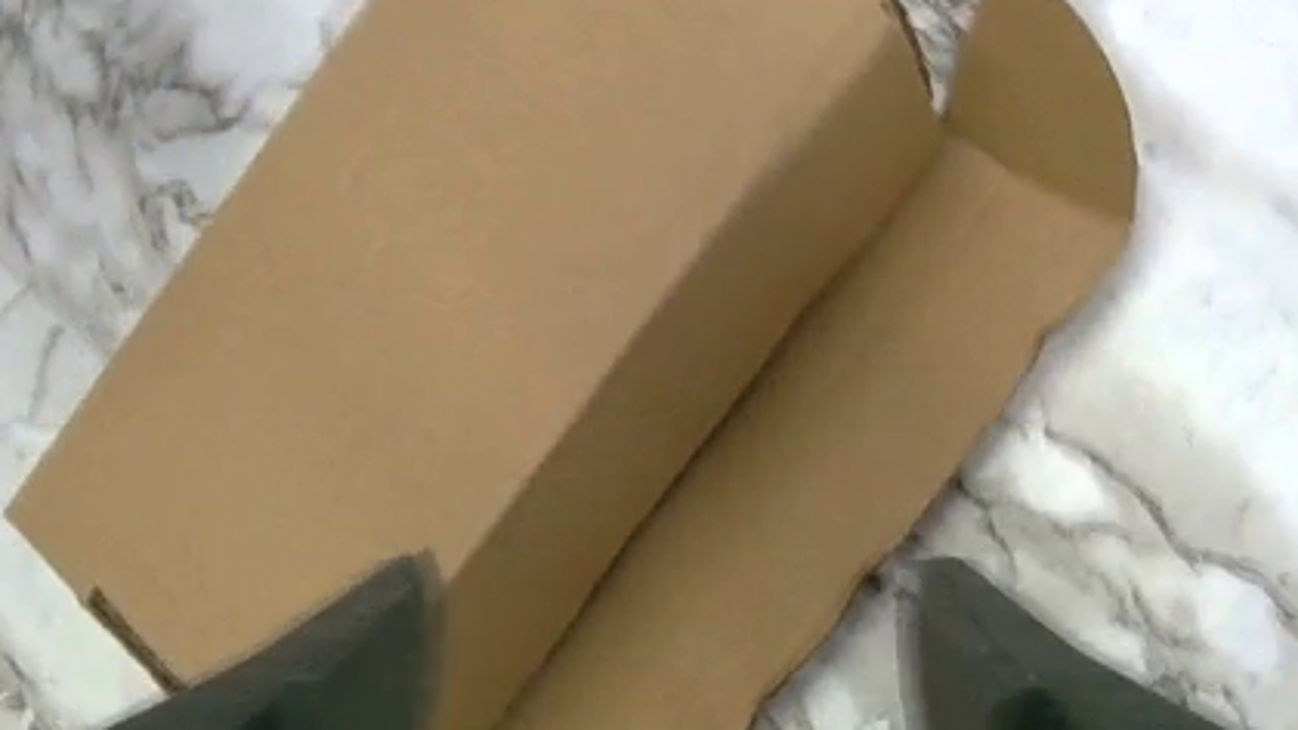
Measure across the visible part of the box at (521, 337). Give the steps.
Actual size ≈ 14.3 cm
Edge pixels: (267, 146), (851, 587)
Size in pixels = √((851 - 267)² + (587 - 146)²) = 732 px
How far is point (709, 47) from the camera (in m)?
0.213
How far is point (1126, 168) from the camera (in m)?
0.226
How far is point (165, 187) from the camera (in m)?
0.311
